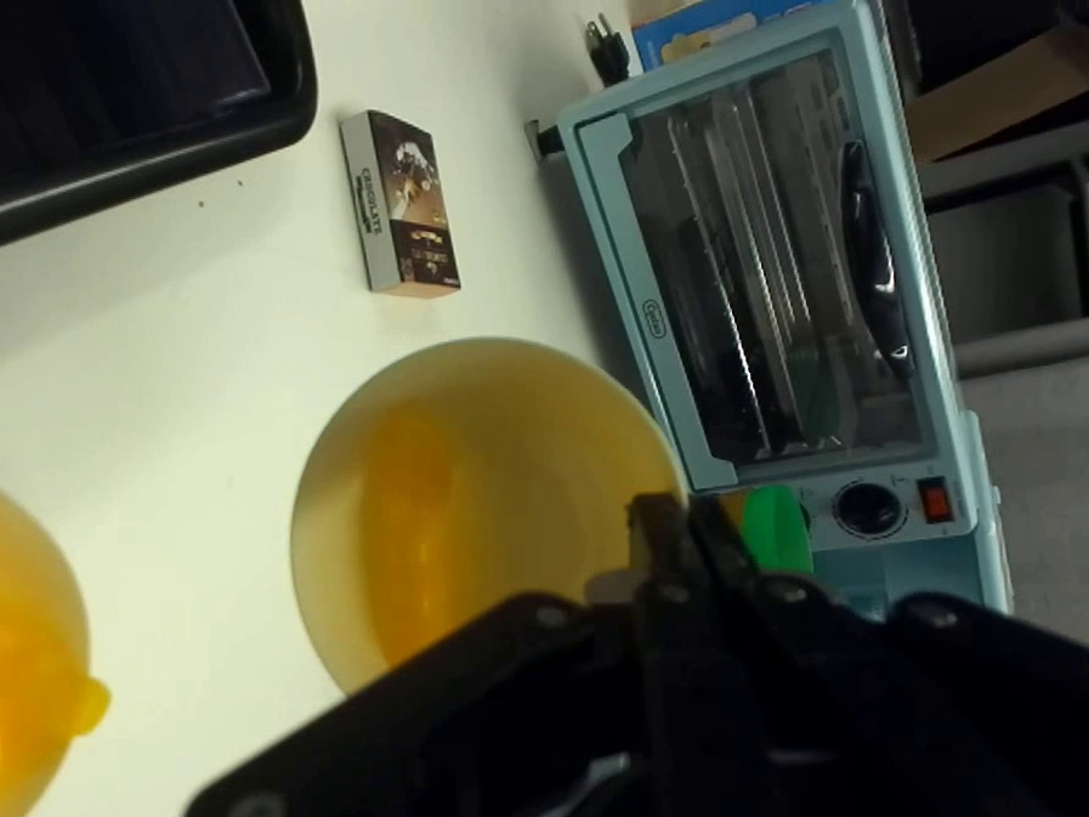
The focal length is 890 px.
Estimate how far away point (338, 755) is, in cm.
9.4
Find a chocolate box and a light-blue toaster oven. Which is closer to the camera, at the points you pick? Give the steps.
Chocolate box: at (409, 200), depth: about 39.4 cm
Light-blue toaster oven: at (773, 279), depth: about 56.2 cm
Depths: 39.4 < 56.2
Closer: chocolate box
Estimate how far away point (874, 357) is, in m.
0.556
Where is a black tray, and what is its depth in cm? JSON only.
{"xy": [22, 196], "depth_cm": 22.8}
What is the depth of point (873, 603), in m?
0.635
